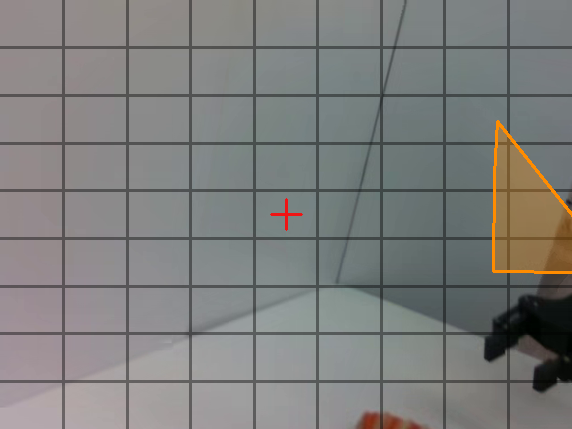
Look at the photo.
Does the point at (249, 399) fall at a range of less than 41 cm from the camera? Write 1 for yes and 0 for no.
0

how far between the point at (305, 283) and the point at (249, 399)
33 cm

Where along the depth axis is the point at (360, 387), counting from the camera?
60 cm

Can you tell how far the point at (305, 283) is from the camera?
85 cm

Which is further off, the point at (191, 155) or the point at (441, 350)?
The point at (441, 350)

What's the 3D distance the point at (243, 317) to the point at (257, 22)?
37 cm

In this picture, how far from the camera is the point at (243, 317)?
72 cm

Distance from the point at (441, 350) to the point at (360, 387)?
20 cm

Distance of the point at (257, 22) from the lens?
57 cm

